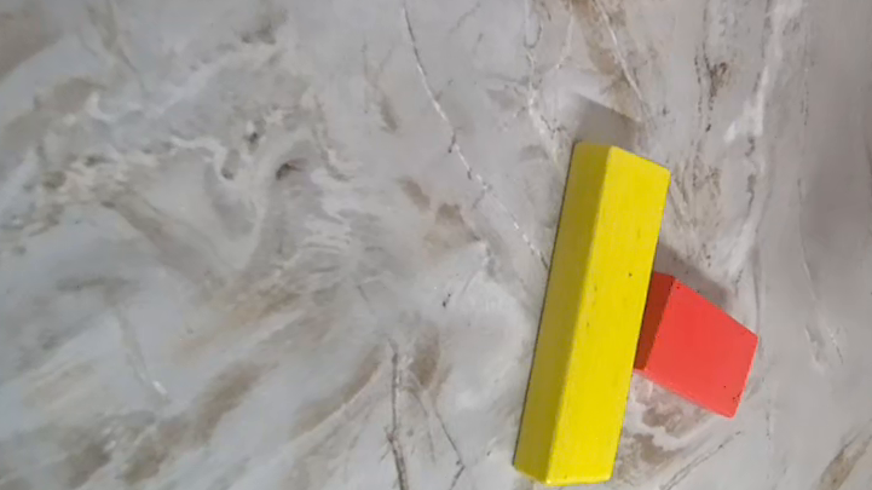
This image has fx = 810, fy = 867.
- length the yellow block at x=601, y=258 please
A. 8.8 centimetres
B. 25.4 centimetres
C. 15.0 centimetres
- A
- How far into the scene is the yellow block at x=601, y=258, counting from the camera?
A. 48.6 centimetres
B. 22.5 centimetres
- B
